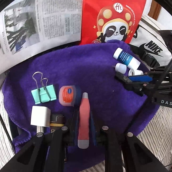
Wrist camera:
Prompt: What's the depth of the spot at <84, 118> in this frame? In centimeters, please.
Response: About 11.0 cm from the camera.

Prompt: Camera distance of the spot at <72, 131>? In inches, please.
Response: Somewhere near 2.8 in.

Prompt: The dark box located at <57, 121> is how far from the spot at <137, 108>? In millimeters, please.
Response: 159 mm or so.

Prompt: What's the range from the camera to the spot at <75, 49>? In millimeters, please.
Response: Somewhere near 170 mm.

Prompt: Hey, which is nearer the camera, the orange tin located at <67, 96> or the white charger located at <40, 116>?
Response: That's the white charger.

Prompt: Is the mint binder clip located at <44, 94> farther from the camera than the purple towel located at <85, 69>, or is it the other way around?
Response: The purple towel, I'd say.

